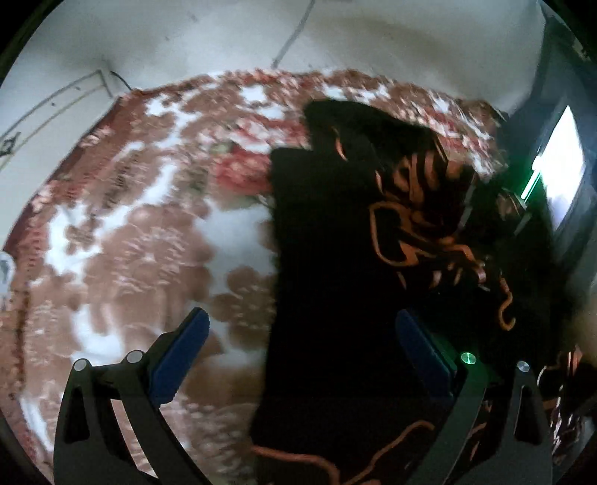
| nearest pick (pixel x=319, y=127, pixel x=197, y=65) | pixel x=319, y=127 |
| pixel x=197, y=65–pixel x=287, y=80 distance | 0.378 meters |
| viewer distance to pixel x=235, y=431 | 0.127 meters |
